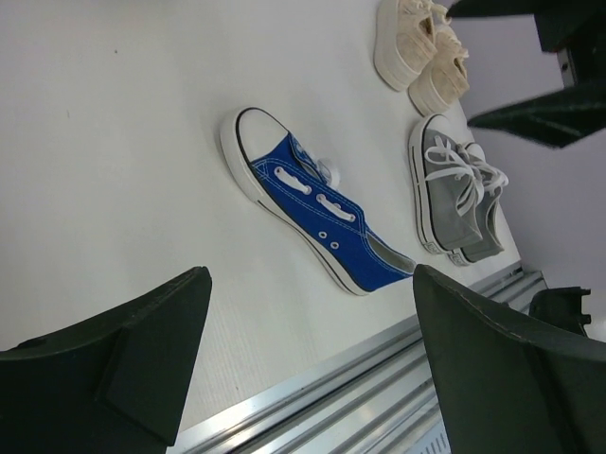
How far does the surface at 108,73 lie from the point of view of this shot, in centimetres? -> 33.5
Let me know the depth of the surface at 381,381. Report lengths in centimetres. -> 42.6
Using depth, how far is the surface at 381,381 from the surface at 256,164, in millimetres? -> 283
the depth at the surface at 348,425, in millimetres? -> 380
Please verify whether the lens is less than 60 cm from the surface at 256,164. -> yes
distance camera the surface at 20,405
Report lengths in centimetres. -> 5.6
